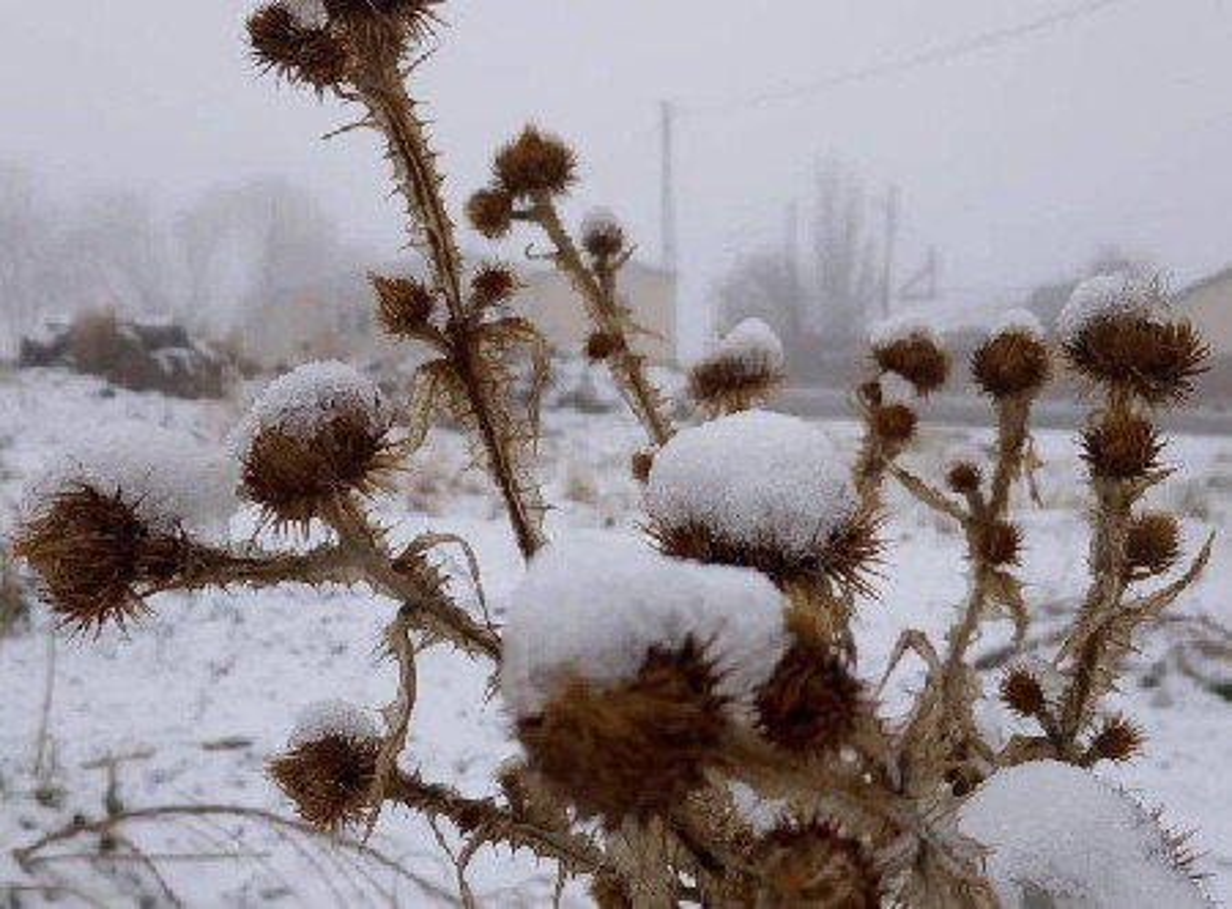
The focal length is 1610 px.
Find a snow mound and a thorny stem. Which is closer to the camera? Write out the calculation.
Snow mound: pixel (633, 617), depth ~ 31.0 cm
Thorny stem: pixel (444, 269), depth ~ 49.9 cm
Comparison: 31.0 < 49.9
Closer: snow mound
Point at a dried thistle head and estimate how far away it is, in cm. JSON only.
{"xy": [631, 737], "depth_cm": 28.9}
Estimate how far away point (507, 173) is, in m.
0.68
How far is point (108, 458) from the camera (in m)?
0.43
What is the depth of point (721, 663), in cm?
31.2
